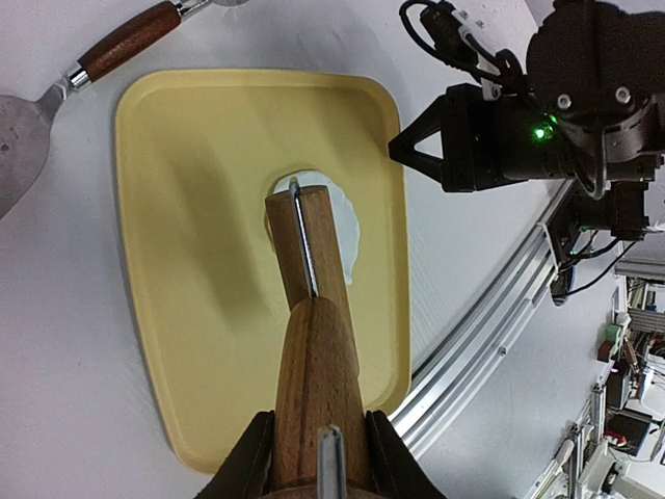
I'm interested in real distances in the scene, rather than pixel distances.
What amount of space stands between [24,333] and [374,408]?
307 mm

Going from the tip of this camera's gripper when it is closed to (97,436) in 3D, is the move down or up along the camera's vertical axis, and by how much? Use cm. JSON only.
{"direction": "down", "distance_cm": 9.4}

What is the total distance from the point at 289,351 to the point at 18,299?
21.2cm

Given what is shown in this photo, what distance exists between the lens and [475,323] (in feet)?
1.196

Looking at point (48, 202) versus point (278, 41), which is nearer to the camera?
point (48, 202)

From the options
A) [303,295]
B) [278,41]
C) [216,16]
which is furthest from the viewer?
[278,41]

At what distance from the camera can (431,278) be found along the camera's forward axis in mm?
343

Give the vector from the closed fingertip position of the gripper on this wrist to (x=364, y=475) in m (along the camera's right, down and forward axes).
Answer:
(0.008, -0.004, -0.032)

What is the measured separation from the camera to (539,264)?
0.429 m

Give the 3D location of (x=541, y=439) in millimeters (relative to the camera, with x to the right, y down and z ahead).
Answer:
(398, 358, 494)

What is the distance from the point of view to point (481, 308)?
0.370 m

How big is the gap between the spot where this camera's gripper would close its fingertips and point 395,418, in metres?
0.264

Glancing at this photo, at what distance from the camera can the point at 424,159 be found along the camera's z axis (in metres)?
0.259

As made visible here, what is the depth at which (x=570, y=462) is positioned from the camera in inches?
22.94

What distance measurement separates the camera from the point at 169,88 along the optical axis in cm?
22.0

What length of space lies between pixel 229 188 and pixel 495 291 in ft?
1.037

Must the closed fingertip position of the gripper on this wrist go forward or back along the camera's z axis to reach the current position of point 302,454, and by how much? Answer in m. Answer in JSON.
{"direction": "back", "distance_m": 0.028}

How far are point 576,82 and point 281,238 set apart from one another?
0.471 ft

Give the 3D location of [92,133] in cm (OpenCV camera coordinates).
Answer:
(-15.8, -7.5, 19.9)

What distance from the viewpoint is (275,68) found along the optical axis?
0.257 m

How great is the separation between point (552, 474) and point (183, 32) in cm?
97.0

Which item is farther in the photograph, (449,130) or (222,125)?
(222,125)

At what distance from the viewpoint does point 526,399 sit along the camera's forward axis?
0.441m

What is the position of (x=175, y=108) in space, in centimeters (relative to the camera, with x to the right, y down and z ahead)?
(-10.5, -9.5, 22.3)

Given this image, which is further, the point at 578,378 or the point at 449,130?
the point at 578,378

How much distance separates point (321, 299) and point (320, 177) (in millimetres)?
160

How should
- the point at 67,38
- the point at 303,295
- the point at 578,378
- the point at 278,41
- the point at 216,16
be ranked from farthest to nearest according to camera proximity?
the point at 578,378 → the point at 278,41 → the point at 216,16 → the point at 67,38 → the point at 303,295
